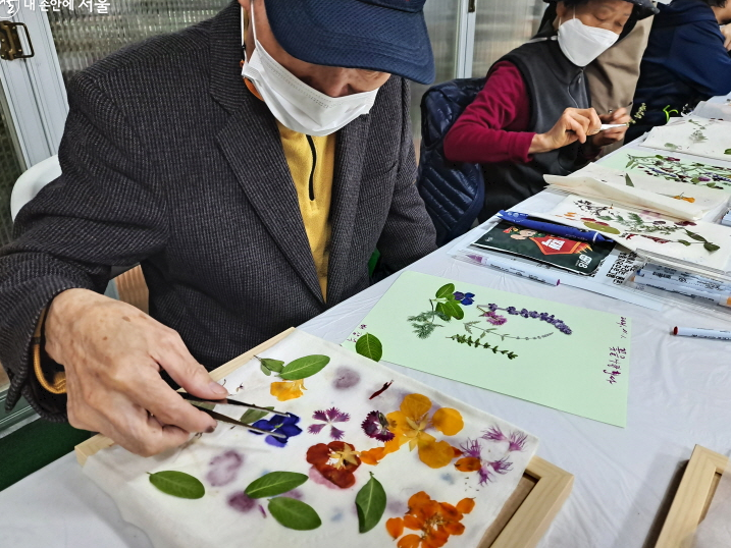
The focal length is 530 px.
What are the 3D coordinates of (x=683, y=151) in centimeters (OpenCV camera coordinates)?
(93, -36, 154)

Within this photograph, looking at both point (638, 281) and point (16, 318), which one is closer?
point (16, 318)

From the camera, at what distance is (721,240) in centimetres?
97

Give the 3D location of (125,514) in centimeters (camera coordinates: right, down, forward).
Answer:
(-21, 21, 46)

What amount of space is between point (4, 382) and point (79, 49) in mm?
1082

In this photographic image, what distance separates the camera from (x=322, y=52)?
567 millimetres

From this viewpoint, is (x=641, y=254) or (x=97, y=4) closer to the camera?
(x=641, y=254)

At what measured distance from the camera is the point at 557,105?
5.48 feet

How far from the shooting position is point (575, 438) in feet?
1.84

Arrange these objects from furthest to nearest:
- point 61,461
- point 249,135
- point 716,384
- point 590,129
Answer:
point 590,129
point 249,135
point 716,384
point 61,461

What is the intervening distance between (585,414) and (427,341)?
0.69 feet

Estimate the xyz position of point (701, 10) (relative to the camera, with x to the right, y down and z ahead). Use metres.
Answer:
(1.38, -1.08, 2.17)

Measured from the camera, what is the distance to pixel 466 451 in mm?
507

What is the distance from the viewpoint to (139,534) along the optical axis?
0.46 metres

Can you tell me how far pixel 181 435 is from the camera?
0.49 m

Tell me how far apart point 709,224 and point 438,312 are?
2.11 ft

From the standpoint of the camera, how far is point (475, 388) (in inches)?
24.8

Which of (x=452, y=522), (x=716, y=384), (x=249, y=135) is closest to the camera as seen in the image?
(x=452, y=522)

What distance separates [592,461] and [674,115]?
7.30ft

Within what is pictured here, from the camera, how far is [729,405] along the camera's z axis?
607mm

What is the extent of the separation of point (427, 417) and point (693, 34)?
2413mm

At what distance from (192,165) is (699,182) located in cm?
118

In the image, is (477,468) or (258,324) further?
(258,324)
